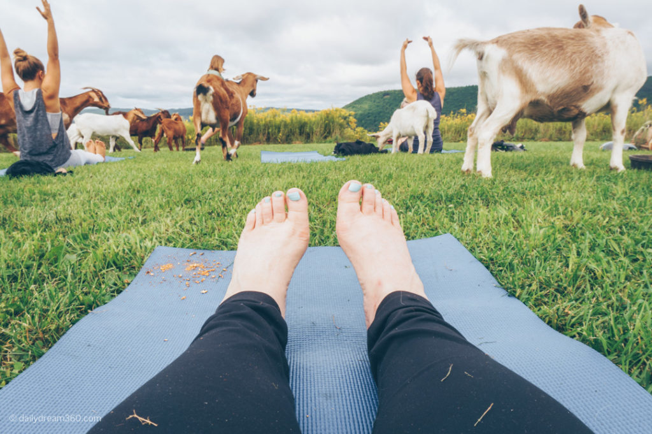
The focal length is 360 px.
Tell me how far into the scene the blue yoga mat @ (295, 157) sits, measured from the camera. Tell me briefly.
In this image, the depth of the blue yoga mat @ (295, 157) is roughly 16.4 feet.
